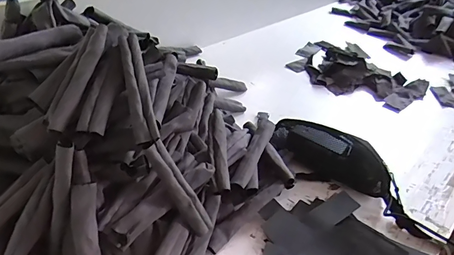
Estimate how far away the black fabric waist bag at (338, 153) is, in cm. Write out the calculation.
Opposite edges: (275, 125), (391, 179)
Real size ≈ 27.7 cm
Size in pixels = √((391 − 275)² + (179 − 125)²) = 128 px
Focal length ≈ 350 px
Depth = focal length × real size / size in pixels = 350 × 27.7 / 128 = 75.7 cm
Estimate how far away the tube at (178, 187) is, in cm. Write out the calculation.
Opposite edges: (150, 146), (206, 232)
Real size ≈ 16.0 cm
Size in pixels = √((206 − 150)² + (232 − 146)²) = 103 px
Depth = focal length × real size / size in pixels = 350 × 16.0 / 103 = 54.4 cm
